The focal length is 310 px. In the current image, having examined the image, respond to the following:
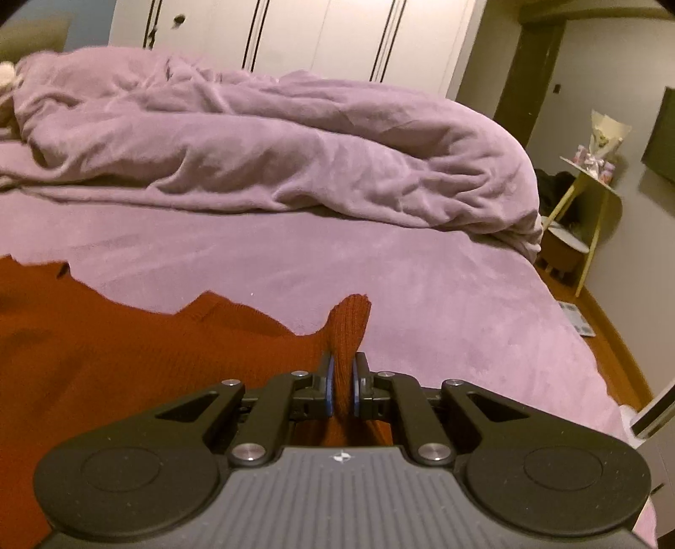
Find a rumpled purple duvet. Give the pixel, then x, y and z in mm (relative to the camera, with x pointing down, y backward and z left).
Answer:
(274, 156), at (-169, -382, 88)

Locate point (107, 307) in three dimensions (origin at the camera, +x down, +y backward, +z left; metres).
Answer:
(0.017, -0.193, 0.180)

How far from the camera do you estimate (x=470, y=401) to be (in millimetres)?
76

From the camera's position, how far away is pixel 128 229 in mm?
301

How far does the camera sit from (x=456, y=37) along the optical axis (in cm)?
135.6

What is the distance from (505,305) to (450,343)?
0.119 meters

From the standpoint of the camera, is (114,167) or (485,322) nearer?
(485,322)

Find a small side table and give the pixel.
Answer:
[595,181]

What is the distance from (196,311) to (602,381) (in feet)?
1.382

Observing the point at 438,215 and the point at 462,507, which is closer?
the point at 462,507

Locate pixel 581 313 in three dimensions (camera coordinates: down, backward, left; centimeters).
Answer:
(16.1, -140.2, -135.7)

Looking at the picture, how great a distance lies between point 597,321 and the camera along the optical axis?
53.11 inches

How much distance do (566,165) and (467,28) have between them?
1.153m

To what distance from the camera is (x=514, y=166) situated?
1.473 feet

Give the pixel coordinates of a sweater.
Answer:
(352, 320)

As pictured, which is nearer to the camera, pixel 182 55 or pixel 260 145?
pixel 260 145

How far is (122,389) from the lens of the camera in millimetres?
130

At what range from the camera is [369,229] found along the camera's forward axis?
402 mm

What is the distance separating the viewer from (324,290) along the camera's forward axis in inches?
11.20

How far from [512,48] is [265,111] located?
12.065 ft
